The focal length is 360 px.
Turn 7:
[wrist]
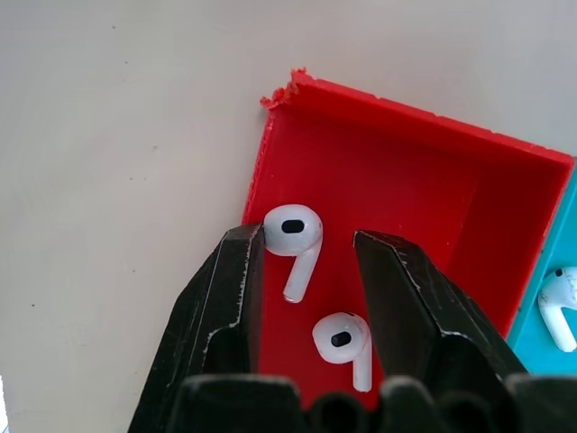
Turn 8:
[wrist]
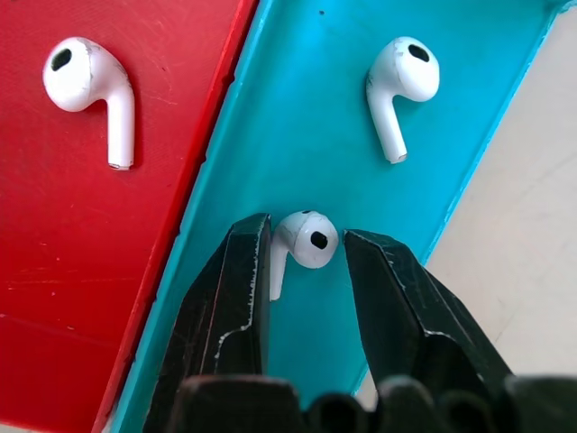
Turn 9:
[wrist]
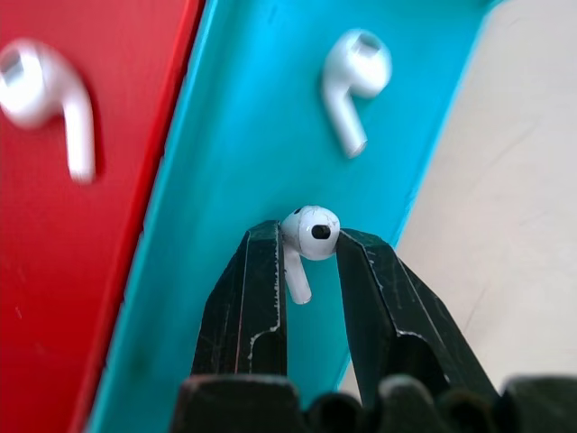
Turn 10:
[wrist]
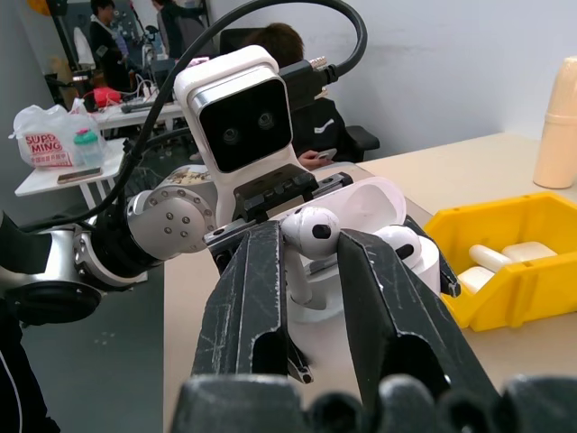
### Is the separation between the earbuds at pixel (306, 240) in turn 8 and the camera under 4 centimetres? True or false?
False

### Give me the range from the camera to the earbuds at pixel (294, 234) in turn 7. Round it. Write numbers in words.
Ten centimetres

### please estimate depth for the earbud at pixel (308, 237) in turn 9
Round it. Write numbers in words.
Nine centimetres

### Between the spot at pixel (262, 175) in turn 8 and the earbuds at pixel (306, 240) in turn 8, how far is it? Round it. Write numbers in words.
Two centimetres

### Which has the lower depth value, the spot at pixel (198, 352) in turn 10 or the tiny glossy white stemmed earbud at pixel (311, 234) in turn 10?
The spot at pixel (198, 352) in turn 10

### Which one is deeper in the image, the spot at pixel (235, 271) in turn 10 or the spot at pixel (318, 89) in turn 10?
The spot at pixel (318, 89) in turn 10

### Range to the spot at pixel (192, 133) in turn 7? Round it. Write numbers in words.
Ten centimetres

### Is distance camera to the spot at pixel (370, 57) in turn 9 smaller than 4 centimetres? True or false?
False

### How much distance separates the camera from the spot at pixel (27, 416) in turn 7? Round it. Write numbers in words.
Eleven centimetres

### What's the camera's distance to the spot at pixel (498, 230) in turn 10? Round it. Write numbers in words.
Thirty-nine centimetres

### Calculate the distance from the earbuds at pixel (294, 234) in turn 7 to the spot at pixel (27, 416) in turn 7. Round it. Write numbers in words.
Ten centimetres

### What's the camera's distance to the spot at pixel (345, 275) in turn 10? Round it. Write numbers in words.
Nine centimetres

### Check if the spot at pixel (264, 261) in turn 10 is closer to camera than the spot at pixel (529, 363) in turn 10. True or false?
True

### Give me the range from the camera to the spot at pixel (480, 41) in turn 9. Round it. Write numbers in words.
Eleven centimetres

